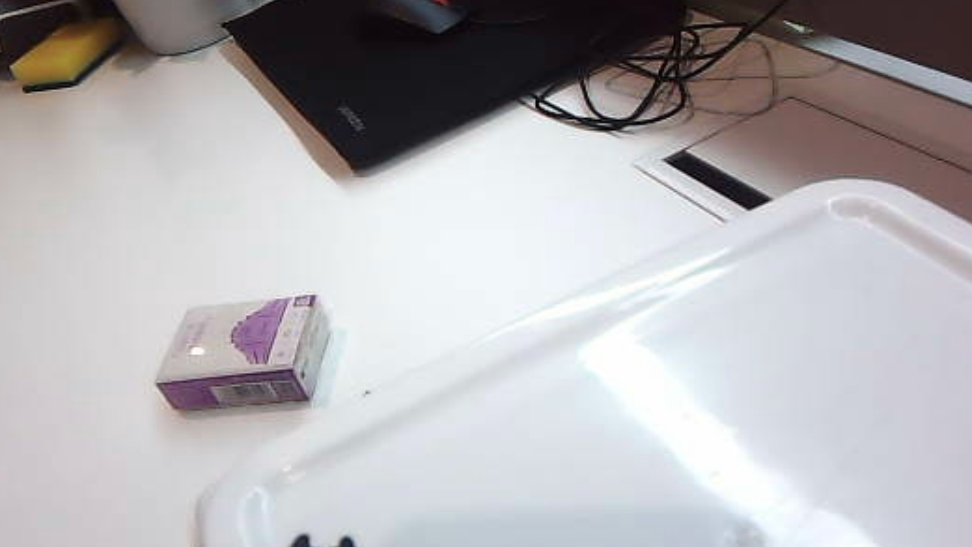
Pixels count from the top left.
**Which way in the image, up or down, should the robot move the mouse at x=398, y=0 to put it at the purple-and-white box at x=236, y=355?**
down

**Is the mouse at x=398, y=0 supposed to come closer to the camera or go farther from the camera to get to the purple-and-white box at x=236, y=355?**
closer

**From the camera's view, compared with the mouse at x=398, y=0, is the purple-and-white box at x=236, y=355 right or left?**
left

